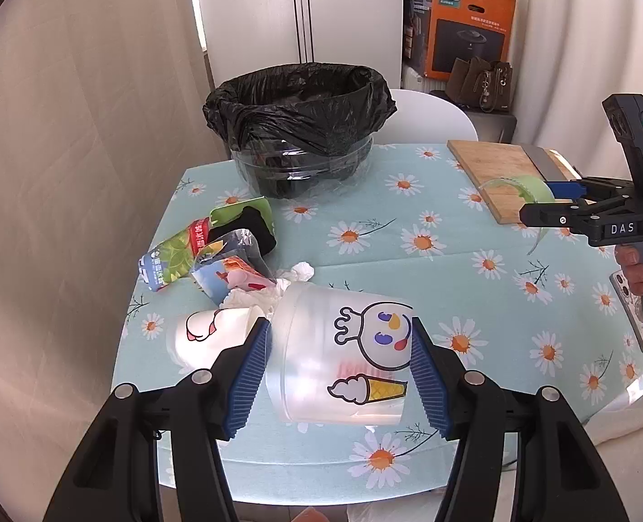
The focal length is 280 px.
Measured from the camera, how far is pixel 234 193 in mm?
482

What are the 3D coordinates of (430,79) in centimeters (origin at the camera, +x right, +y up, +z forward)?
(49.7, 84.8, 102.7)

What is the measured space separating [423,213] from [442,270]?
0.11 meters

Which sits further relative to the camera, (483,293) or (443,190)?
(443,190)

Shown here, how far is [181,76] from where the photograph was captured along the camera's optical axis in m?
0.81

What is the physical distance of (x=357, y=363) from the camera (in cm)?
10.2

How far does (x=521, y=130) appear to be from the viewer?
3.043ft

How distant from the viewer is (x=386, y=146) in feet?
1.78

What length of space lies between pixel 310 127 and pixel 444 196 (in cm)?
26.2

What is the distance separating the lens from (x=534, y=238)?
0.36m

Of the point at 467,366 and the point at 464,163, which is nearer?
the point at 467,366

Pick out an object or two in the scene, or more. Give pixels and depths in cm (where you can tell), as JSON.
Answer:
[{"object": "black bag", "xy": [299, 113], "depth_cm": 28.9}, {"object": "clear plastic cup", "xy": [342, 362]}]

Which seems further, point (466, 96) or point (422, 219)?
point (466, 96)

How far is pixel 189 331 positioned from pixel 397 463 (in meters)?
0.24

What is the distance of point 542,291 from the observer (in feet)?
1.00

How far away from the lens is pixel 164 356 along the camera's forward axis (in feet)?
0.98

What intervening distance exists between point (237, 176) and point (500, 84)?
111.2cm

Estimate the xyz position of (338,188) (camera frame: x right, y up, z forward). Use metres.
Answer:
(0.026, 0.115, 0.431)
